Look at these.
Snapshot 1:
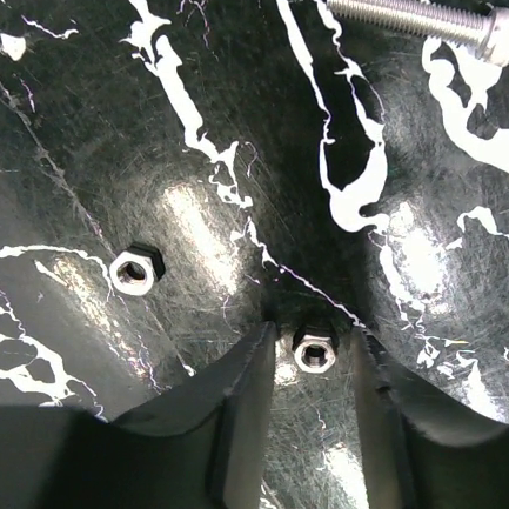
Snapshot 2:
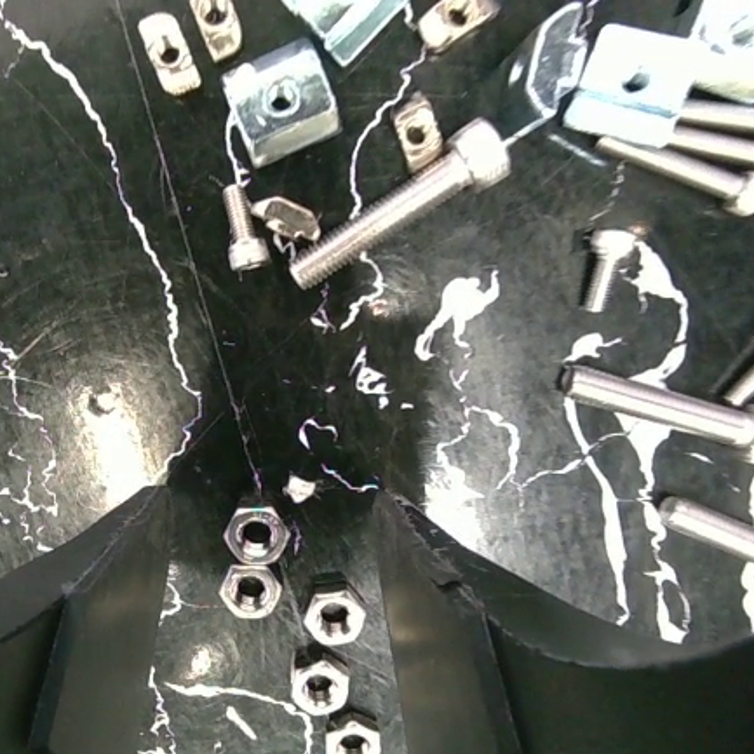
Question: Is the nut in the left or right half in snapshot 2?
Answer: left

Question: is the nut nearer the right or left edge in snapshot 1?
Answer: left

